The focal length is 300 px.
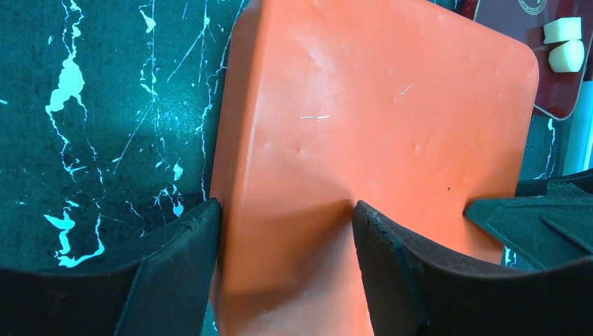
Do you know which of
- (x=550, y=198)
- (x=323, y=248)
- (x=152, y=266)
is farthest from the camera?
(x=550, y=198)

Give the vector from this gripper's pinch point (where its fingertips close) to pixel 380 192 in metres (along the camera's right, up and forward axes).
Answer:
(0.047, 0.007, 0.002)

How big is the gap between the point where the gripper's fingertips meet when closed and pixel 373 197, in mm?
44

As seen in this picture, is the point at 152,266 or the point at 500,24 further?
the point at 500,24

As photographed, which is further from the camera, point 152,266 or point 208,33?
point 208,33

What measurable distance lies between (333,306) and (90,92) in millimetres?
164

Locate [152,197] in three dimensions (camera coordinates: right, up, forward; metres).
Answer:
(-0.079, -0.015, 0.171)

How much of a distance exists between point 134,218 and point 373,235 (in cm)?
13.1

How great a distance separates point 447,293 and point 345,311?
0.328 ft

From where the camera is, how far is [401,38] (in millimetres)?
146

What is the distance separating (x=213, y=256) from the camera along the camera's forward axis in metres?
0.13

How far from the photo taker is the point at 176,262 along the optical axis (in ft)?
0.30

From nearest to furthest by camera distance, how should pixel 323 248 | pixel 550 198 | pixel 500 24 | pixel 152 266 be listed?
pixel 152 266 → pixel 323 248 → pixel 550 198 → pixel 500 24

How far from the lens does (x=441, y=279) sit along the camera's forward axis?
0.06 metres

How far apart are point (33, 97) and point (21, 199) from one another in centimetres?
5.1

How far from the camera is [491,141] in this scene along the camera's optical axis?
0.18 m

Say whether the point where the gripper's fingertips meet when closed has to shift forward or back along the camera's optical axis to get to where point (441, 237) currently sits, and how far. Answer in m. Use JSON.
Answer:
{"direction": "forward", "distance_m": 0.025}

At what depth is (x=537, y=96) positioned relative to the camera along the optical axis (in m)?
0.30

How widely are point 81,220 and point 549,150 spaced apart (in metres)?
0.43

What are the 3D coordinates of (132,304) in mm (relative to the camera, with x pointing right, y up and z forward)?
(-35, -29, 65)

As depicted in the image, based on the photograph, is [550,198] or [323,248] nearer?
[323,248]

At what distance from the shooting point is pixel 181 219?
0.11m

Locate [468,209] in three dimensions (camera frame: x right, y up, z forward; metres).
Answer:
(0.105, -0.023, 0.177)

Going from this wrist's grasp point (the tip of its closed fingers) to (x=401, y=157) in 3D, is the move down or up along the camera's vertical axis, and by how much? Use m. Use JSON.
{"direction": "up", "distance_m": 0.025}

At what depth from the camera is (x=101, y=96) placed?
6.18 inches

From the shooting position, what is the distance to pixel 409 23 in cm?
14.7

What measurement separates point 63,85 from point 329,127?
134mm
